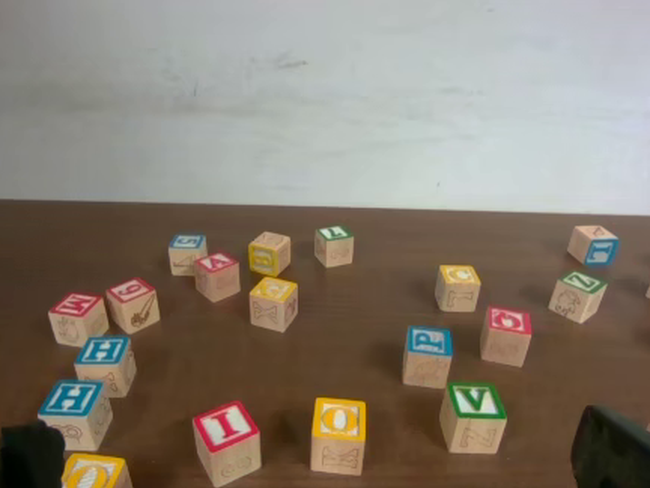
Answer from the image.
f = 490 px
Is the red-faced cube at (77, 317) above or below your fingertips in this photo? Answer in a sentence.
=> In the photo, the red-faced cube at (77, 317) is above the fingertips.
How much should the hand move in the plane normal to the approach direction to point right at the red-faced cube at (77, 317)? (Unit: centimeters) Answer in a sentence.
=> To center the red-faced cube at (77, 317) on the tool axis, the gripper moves 17.7 centimeters left and 12.8 centimeters down.
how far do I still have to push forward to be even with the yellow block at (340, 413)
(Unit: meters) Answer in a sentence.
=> To be level with the yellow block at (340, 413), the gripper must still advance 0.151 meters.
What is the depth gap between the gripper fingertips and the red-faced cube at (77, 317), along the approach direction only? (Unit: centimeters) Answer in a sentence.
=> The red-faced cube at (77, 317) lies ahead of the gripper tips, along the gripper axis, by 25.6 centimeters.
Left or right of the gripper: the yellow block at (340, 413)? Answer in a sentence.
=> With the gripper as reference, the yellow block at (340, 413) sits to the right.
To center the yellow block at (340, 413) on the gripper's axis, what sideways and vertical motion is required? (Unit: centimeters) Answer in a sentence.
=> The in-plane displacement from the gripper axis to the yellow block at (340, 413) amounts to 2.2 centimeters right and 13.0 centimeters down.
